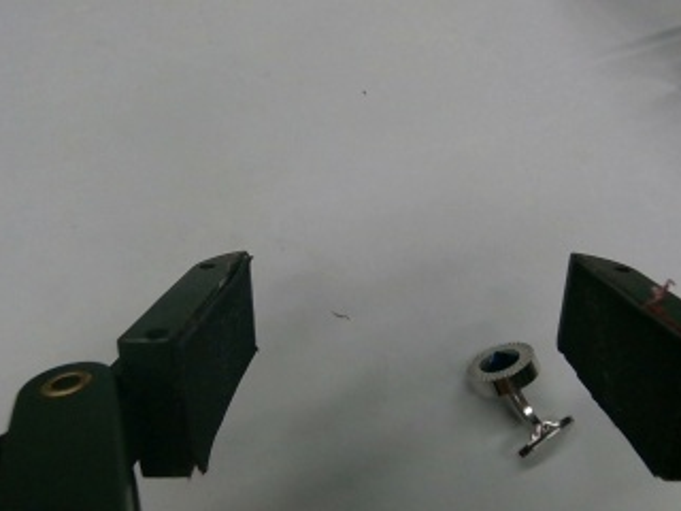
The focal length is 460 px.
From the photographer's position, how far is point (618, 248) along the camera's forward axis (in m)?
0.142

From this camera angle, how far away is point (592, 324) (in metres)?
0.084

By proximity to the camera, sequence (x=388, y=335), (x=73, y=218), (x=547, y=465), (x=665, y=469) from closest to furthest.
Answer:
1. (x=665, y=469)
2. (x=547, y=465)
3. (x=388, y=335)
4. (x=73, y=218)

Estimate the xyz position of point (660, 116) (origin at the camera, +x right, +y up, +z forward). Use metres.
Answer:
(0.121, 0.053, 0.167)

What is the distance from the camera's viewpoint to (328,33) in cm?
20.2

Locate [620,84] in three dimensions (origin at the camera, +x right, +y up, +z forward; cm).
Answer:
(11.1, 6.8, 17.6)

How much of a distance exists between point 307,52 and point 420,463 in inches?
6.48

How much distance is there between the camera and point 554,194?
0.503ft

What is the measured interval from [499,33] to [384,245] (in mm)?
118

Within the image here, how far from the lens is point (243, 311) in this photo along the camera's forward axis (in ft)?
0.309

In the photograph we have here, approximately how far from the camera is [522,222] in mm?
149

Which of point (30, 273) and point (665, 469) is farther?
point (30, 273)

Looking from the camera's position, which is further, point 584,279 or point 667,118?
point 667,118

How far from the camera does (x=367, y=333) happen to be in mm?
135

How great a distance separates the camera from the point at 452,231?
149mm

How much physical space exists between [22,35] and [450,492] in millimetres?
252

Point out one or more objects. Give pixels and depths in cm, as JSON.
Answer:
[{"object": "cufflink", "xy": [513, 388], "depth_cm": 11.2}]

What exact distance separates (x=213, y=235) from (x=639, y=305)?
0.123 m
